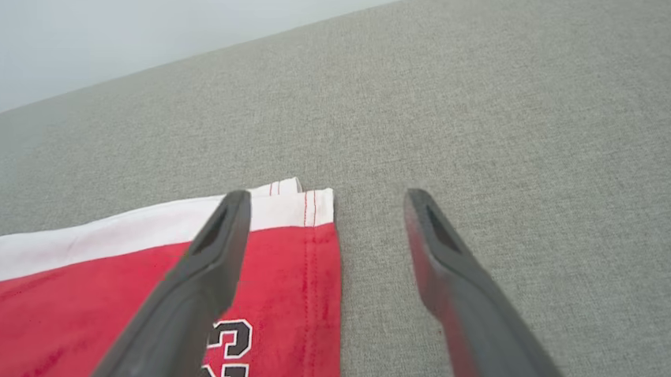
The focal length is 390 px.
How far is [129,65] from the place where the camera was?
598mm

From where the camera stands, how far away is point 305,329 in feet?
0.591

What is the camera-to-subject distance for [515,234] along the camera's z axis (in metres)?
0.192

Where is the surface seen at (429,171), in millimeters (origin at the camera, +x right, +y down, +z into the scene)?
(54, -10, 223)

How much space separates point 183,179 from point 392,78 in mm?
167

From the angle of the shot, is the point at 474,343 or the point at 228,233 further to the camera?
the point at 228,233

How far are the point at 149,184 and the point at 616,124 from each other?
30.0cm

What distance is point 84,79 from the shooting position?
0.617 meters

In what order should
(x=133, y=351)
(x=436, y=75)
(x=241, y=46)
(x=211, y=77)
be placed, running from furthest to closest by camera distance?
(x=241, y=46) → (x=211, y=77) → (x=436, y=75) → (x=133, y=351)

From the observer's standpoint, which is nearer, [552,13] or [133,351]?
[133,351]

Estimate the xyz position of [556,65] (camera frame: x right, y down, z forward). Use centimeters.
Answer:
(15.0, -8.3, 25.3)

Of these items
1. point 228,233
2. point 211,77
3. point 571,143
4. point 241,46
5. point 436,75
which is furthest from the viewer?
point 241,46

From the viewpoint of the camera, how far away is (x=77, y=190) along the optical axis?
292mm

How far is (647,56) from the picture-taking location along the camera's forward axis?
0.241 m

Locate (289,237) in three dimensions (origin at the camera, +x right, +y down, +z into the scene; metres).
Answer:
(-0.024, 0.025, 0.204)

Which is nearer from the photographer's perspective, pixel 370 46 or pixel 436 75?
pixel 436 75

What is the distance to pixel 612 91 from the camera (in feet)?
0.750

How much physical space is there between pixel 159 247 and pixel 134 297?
0.028 meters

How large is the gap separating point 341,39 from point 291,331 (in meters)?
0.266

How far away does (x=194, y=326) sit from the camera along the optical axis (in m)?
0.072

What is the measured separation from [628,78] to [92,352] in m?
0.344

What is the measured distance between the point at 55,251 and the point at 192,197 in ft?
0.272

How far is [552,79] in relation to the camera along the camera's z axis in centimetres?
24.5
